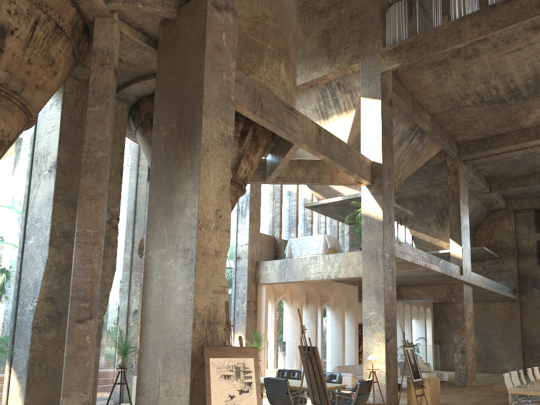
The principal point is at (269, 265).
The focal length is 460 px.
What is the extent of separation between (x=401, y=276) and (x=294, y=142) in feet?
27.1

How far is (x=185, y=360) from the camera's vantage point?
5794mm

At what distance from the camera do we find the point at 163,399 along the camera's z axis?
5.96 m

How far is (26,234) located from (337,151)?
6826 mm

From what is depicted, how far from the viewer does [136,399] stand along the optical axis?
20.7ft

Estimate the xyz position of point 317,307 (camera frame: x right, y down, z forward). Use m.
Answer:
(1.75, 1.54, 16.98)

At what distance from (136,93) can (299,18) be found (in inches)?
308

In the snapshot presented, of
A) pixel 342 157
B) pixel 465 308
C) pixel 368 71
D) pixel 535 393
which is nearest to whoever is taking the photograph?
pixel 535 393

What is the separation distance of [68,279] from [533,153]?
61.1 feet

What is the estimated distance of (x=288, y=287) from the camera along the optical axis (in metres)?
16.3

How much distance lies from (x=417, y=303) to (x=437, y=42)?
1554 centimetres

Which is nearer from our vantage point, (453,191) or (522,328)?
(453,191)

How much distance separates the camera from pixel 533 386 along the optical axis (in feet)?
31.9

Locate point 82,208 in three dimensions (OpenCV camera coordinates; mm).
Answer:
(-2626, -798, 6473)

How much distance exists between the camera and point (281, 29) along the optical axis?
9.58m

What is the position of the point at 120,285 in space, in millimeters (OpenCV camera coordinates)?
(-13804, 1882, 42789)

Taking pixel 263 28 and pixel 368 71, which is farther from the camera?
pixel 368 71

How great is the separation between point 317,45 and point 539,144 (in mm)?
9337

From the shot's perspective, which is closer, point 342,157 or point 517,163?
point 342,157

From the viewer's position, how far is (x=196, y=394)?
18.9 ft

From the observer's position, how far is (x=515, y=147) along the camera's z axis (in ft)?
56.4

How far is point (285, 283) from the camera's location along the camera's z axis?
15.5m

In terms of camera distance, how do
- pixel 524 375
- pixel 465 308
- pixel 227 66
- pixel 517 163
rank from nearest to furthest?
1. pixel 227 66
2. pixel 465 308
3. pixel 517 163
4. pixel 524 375
